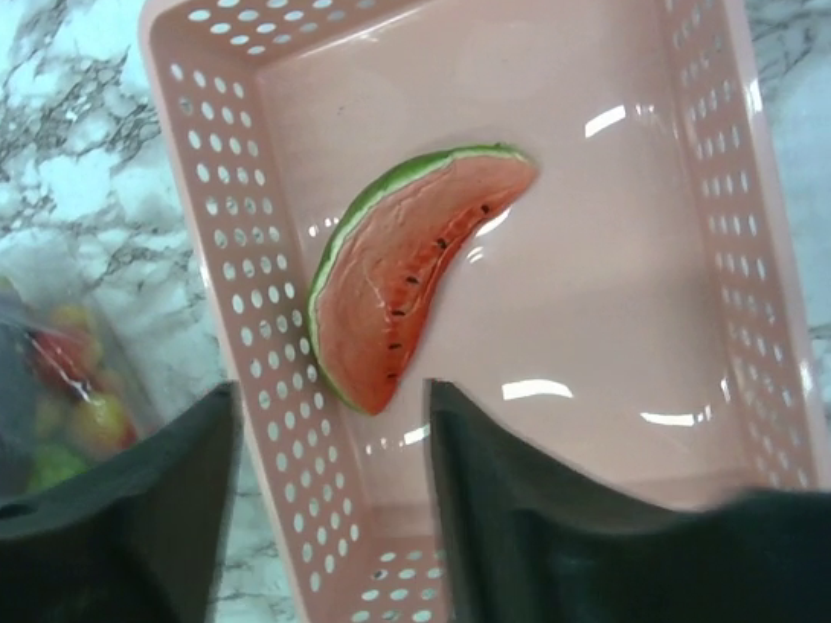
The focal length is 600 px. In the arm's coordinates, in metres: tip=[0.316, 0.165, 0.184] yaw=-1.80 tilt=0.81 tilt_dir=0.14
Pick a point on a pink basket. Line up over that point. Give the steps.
Pink basket: at (621, 319)
Going straight down, the gripper lands at: (463, 318)
Offset right in the image: about 0.074 m
Offset up in the image: about 0.002 m
Image right, in the arm's axes = (cos(yaw), sin(yaw)) = (cos(-1.80), sin(-1.80)) = (-0.227, -0.974)
Image up, in the arm's axes = (-sin(yaw), cos(yaw)) = (0.974, -0.227)
Move = offset right * image right + offset up * image up = 0.074 * (-0.227, -0.974) + 0.002 * (0.974, -0.227) = (-0.015, -0.073) m
Goal = tip + move = (0.316, 0.165) + (-0.015, -0.073) = (0.301, 0.092) m
Distance to move = sqrt((-0.015)^2 + (-0.073)^2) = 0.075 m
Lined up before moving (within 0.02 m)? 0.075 >= 0.02, so no
